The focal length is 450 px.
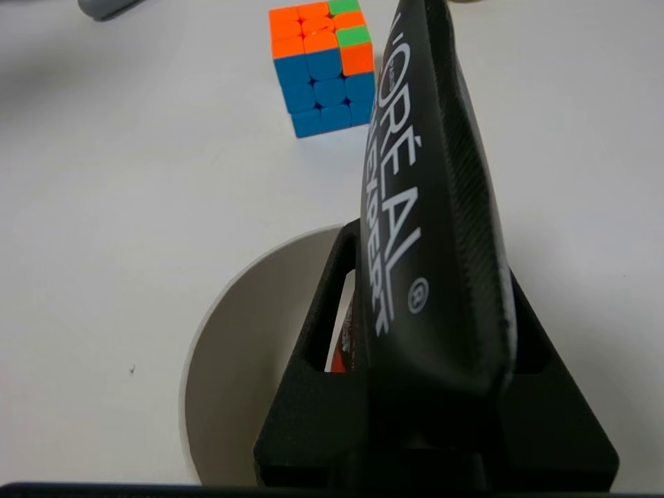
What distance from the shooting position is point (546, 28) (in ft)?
1.10

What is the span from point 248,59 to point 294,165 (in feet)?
0.43

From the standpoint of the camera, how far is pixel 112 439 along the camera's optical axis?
19.7cm

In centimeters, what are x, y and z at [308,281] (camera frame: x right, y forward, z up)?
(-0.9, 18.4, -1.3)

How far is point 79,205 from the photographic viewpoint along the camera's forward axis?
11.00 inches

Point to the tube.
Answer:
[422, 207]

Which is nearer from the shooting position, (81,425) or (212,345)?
(212,345)

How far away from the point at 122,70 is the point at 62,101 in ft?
0.16

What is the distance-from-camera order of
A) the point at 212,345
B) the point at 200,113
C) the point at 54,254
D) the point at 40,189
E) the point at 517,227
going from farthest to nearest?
the point at 200,113
the point at 40,189
the point at 54,254
the point at 517,227
the point at 212,345

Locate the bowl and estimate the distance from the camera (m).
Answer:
(244,338), 0.170 m

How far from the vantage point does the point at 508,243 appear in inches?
8.94

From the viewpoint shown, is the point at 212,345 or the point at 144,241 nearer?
the point at 212,345

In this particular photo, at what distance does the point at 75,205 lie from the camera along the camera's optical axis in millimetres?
280

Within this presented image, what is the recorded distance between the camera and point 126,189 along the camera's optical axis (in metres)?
0.28

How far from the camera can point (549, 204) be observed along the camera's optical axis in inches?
9.40

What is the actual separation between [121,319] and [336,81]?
17.4 centimetres

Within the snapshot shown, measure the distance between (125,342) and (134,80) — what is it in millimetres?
223

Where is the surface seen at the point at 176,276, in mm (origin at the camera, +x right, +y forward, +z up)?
(-81, 245, -15)

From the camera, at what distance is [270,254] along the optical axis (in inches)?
6.58
